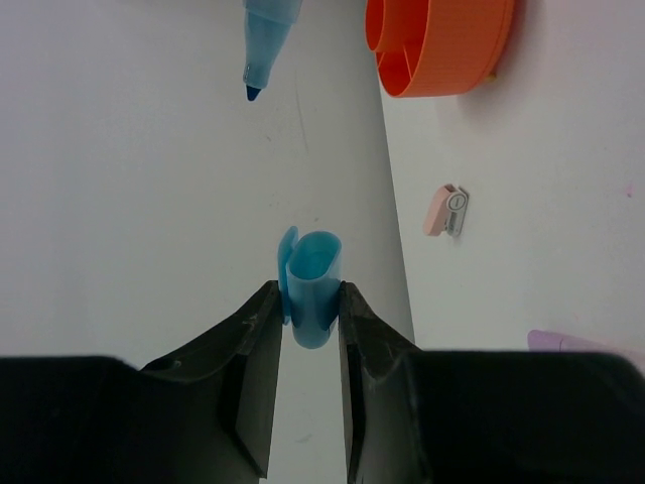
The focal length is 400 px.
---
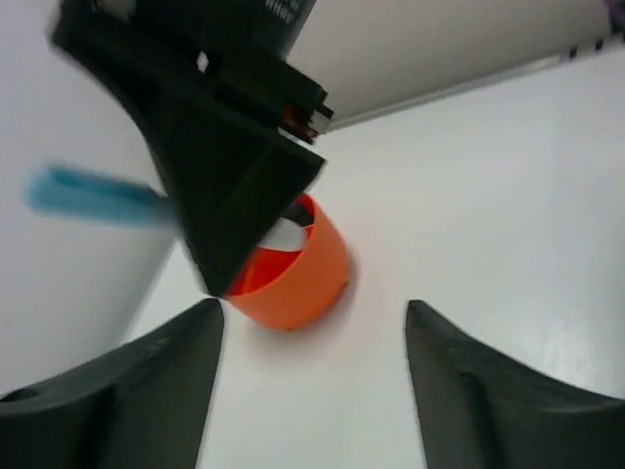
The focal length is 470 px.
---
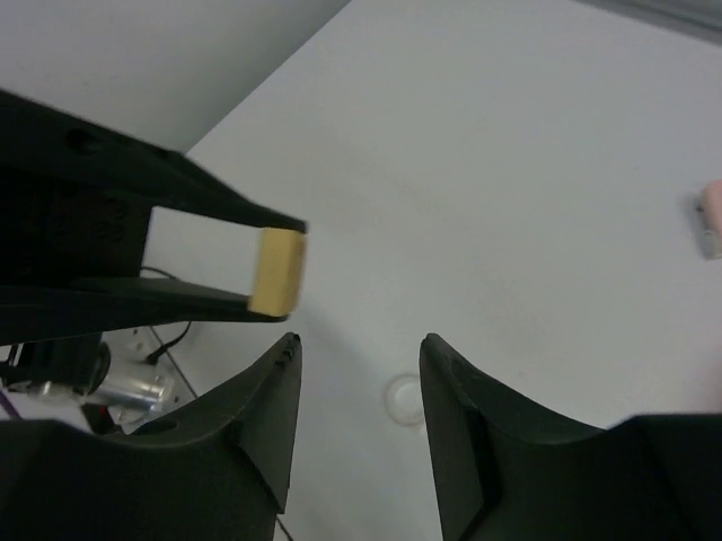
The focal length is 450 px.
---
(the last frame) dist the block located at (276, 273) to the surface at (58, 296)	0.07 meters
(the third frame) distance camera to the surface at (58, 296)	0.14 meters
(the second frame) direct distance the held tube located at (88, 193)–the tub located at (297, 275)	0.30 meters
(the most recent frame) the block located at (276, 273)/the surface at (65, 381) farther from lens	The surface at (65, 381)
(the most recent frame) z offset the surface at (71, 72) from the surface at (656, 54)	0.09 meters
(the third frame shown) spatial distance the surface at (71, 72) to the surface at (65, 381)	0.45 meters
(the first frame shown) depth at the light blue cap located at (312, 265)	0.13 meters
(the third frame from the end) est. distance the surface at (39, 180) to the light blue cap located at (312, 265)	0.75 meters
